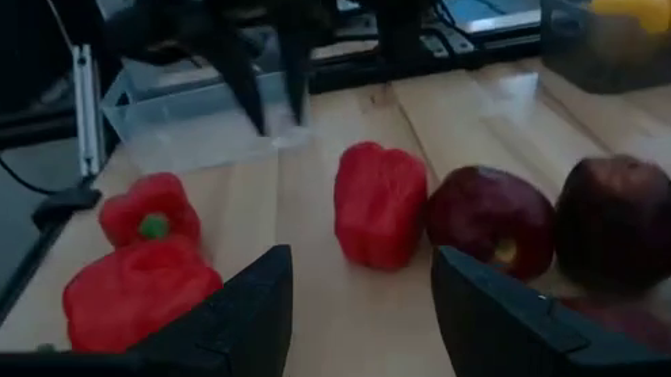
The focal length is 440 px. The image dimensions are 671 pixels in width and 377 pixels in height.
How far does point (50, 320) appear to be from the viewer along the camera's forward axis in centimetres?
29.6

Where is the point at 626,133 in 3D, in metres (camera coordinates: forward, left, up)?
(0.387, -0.253, 0.048)

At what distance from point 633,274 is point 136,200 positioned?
0.306 metres

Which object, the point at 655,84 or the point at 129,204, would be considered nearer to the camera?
the point at 129,204

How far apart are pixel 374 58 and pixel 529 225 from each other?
38.0 cm

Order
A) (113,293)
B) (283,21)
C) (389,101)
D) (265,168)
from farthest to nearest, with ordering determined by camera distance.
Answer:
1. (389,101)
2. (265,168)
3. (283,21)
4. (113,293)

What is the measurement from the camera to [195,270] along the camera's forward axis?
23.6 centimetres

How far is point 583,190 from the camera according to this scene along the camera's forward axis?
0.233 m

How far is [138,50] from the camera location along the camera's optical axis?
0.938ft

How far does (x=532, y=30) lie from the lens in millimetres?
567

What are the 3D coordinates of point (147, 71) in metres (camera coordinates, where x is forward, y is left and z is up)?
(0.494, 0.214, 0.133)

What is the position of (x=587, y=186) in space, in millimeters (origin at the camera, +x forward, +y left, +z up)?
(231, -131, 1)

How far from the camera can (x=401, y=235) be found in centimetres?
27.7

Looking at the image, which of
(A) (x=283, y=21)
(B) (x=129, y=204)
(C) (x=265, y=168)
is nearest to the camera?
(A) (x=283, y=21)

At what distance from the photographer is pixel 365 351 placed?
0.806ft

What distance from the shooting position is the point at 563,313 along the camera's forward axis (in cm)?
7.1

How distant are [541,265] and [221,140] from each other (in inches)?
12.05

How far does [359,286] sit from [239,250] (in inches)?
3.95

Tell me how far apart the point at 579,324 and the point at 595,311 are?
0.420 feet

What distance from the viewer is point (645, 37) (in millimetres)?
432

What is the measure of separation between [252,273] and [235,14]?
229mm

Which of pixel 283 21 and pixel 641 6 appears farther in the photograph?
pixel 641 6

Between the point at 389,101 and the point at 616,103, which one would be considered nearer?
the point at 616,103
